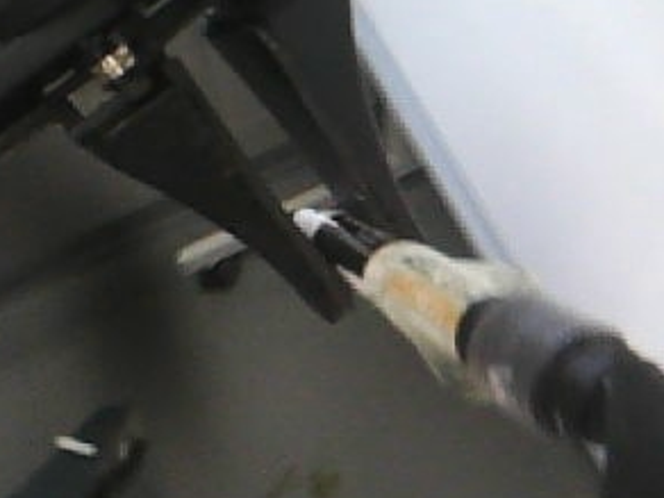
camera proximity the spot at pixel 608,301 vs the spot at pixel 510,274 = spot at pixel 510,274
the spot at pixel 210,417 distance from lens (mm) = 1302
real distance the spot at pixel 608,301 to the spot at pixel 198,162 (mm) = 345
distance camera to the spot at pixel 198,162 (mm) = 223
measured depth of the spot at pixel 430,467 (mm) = 1238
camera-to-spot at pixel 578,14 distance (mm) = 522
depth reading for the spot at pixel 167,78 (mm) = 212
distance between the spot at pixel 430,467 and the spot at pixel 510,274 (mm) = 1062
